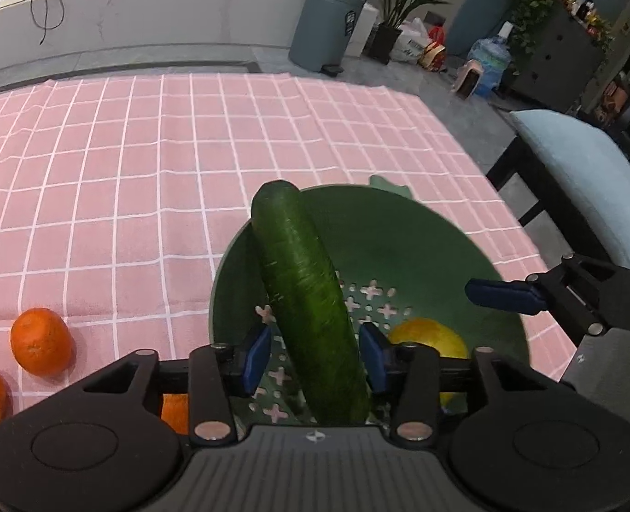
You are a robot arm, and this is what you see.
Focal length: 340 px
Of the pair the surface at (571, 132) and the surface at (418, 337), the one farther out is the surface at (571, 132).
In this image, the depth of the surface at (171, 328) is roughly 21 cm.
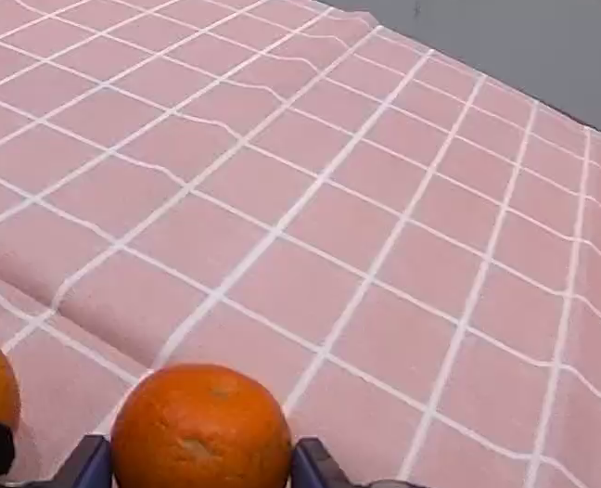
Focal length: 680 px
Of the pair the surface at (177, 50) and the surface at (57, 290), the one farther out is the surface at (177, 50).
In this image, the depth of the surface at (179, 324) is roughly 21 cm.
